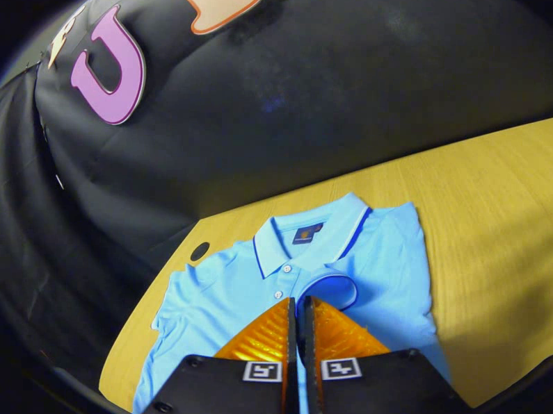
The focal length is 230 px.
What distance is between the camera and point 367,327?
0.136 m

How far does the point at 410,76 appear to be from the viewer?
20.5 cm

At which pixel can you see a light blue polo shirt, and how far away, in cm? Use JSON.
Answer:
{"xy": [244, 279], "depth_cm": 28.8}

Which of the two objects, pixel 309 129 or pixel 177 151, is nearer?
pixel 309 129

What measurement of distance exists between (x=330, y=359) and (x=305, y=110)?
314 millimetres

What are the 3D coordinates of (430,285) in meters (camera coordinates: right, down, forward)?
(0.117, 0.072, 0.134)

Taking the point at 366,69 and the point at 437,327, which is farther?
the point at 366,69

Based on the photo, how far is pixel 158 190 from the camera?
1.609 ft

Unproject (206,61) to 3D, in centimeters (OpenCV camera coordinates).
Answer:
(-11.2, -24.4, 25.6)

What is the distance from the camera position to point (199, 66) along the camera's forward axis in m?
0.264

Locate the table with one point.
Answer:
[515, 210]

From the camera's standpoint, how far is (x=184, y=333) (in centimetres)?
24.4

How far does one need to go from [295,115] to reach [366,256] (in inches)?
9.25

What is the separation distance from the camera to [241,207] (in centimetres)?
48.1

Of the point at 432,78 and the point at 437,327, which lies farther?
the point at 432,78

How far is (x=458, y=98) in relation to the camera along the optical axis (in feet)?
0.645

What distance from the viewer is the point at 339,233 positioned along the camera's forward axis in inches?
9.86

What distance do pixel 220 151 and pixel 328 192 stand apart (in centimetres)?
20.4

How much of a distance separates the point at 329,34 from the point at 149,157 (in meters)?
0.427
